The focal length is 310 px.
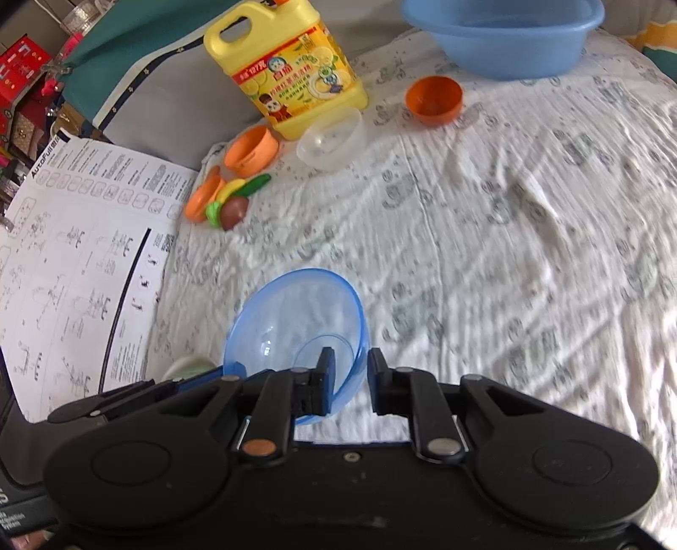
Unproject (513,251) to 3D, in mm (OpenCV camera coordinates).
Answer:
(128, -22, 224)

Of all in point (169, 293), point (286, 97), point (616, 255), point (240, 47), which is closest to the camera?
point (616, 255)

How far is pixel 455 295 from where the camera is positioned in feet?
0.764

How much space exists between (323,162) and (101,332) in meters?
0.485

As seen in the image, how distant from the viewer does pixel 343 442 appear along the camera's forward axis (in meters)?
0.223

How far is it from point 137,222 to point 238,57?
0.418 meters

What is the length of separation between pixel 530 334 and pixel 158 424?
0.711ft

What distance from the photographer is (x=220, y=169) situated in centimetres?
53.9

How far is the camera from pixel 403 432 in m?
0.207

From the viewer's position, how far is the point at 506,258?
0.736 ft

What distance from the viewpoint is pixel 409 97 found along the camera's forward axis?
0.310 meters

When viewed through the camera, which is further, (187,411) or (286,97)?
(286,97)

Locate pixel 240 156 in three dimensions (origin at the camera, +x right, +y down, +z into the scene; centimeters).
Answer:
(-18.8, -21.1, 48.6)

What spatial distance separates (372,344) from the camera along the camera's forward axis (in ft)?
0.815

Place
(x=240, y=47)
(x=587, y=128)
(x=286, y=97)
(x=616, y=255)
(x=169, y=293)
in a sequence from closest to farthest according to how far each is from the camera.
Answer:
(x=616, y=255) < (x=587, y=128) < (x=240, y=47) < (x=286, y=97) < (x=169, y=293)

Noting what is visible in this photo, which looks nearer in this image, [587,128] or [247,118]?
[587,128]

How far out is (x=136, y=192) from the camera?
1.891ft

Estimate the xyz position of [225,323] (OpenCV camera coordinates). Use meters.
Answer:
(-0.146, 0.051, 0.346)

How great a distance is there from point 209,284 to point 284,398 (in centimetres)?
37.0

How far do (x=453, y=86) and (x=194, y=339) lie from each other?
439mm

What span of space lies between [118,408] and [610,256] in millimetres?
350

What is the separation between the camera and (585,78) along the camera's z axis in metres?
0.241
